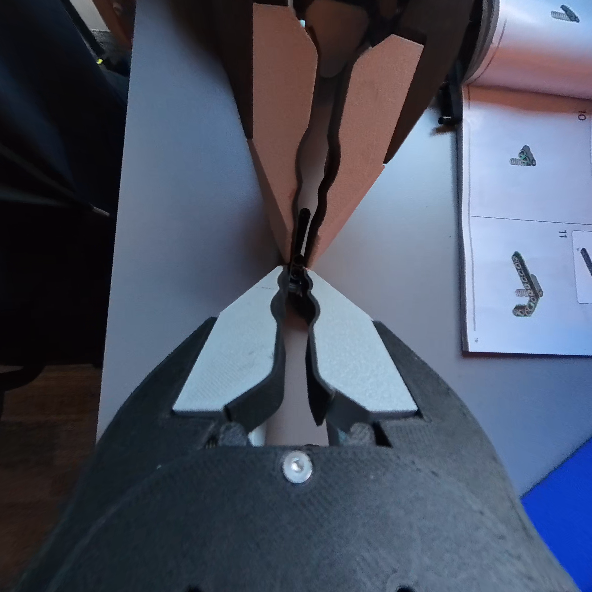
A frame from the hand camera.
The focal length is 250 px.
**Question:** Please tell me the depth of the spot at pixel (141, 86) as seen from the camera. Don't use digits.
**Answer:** seventeen centimetres

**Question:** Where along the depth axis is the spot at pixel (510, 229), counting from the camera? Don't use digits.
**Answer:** eighteen centimetres

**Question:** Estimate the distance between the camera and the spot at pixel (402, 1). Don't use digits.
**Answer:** nine centimetres

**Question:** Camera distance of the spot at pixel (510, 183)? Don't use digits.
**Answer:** eighteen centimetres

